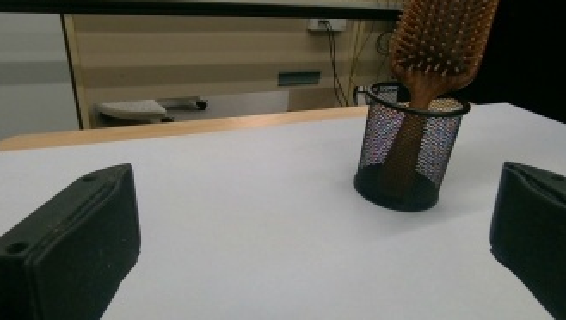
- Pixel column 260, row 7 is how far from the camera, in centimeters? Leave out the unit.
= 114.8
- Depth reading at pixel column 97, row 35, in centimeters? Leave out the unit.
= 126.0
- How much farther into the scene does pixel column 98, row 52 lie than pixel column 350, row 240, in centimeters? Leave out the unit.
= 99.1
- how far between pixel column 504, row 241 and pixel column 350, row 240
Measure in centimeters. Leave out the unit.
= 21.5
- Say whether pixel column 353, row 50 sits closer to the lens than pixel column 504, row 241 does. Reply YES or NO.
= NO.
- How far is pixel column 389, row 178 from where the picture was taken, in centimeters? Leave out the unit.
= 33.7
